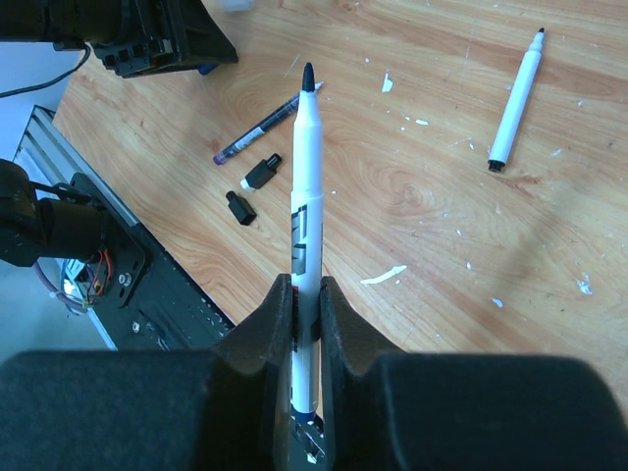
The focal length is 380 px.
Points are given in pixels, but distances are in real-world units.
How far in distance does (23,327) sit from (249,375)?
639 millimetres

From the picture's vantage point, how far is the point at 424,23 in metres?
0.265

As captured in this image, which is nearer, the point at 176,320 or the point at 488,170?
the point at 488,170

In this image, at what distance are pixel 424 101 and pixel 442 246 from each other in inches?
3.92

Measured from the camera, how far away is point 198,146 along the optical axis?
0.376 metres

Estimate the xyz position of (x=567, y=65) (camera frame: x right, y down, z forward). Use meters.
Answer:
(0.146, -0.096, 0.215)

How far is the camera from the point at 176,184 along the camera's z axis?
0.388 m

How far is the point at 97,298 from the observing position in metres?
0.430

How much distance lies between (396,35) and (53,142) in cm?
51.7

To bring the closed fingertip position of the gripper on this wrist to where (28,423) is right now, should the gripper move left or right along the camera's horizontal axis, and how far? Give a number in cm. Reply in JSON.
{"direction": "left", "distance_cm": 1.6}

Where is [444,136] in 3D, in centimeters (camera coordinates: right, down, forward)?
(8.6, -6.3, 24.8)

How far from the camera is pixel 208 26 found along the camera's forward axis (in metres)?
0.326

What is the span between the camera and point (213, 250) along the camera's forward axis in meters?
0.347

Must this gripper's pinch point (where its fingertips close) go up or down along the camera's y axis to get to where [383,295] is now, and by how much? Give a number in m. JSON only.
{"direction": "down", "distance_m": 0.023}

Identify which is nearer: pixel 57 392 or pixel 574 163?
pixel 57 392

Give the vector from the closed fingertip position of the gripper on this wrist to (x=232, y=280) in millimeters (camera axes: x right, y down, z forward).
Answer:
(-62, 21, 182)

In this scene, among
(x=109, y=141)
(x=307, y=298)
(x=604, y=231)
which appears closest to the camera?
(x=307, y=298)

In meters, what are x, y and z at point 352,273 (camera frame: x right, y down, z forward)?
(0.029, 0.028, 0.270)

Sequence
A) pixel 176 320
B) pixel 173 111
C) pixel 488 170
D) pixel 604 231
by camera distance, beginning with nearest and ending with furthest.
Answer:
pixel 604 231, pixel 488 170, pixel 176 320, pixel 173 111

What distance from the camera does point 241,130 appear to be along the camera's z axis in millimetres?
347

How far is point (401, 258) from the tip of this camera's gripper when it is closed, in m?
0.123

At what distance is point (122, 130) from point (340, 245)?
13.12 inches

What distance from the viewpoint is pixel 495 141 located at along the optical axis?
230mm

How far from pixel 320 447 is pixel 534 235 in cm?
19.9

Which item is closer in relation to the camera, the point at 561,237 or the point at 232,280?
the point at 561,237

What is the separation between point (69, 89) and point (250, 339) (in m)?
0.616

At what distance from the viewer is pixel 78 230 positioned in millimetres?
398
